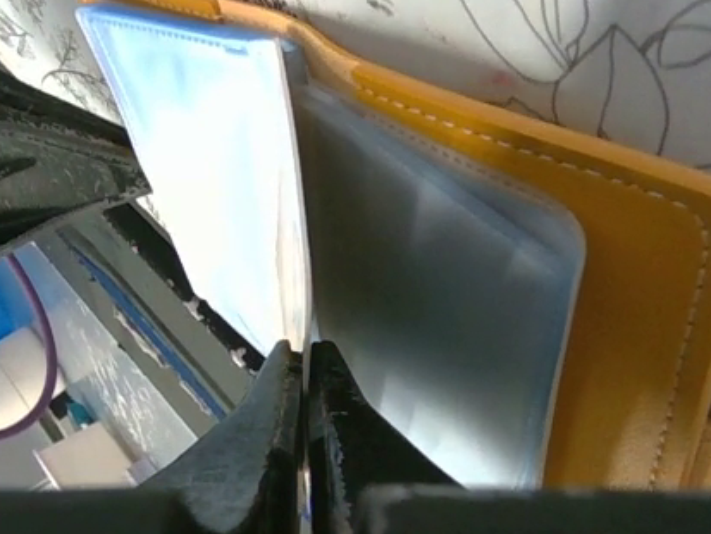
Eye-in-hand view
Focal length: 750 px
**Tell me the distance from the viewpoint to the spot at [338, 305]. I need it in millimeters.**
The spot at [338, 305] lies at roughly 163mm from the camera.

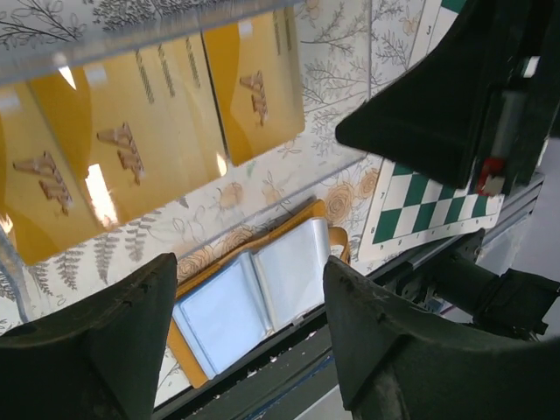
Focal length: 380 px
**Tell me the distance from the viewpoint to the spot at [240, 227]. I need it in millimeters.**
The spot at [240, 227] lies at roughly 273mm from the camera.

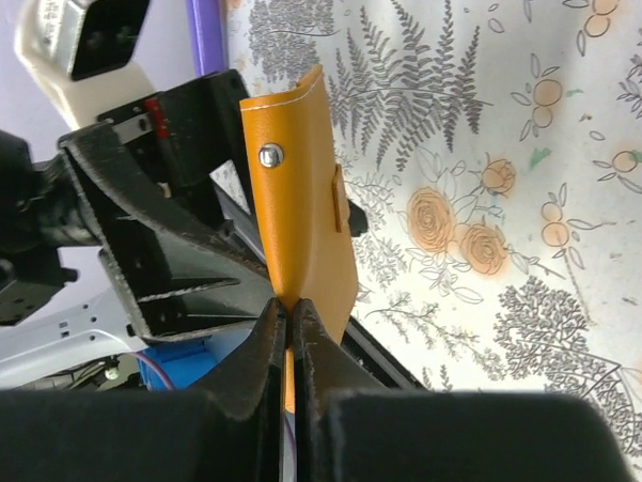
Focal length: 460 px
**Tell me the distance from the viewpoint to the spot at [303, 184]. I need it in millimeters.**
The spot at [303, 184] lies at roughly 131mm from the camera.

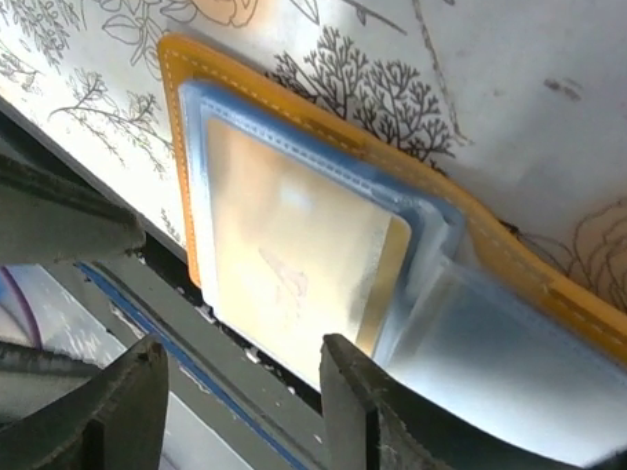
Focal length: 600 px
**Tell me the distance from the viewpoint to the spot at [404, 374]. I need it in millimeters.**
The spot at [404, 374] lies at roughly 144mm from the camera.

